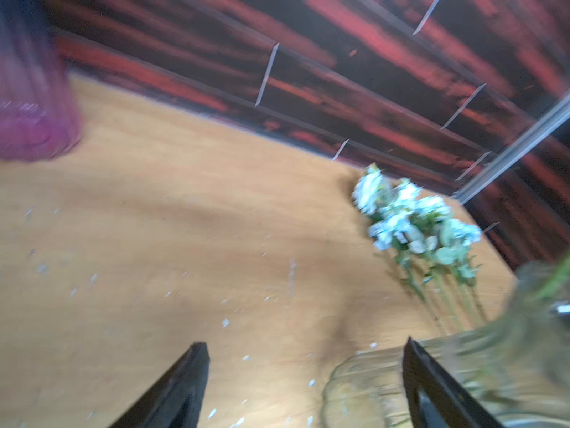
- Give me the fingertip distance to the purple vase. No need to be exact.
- Close to 34 cm.
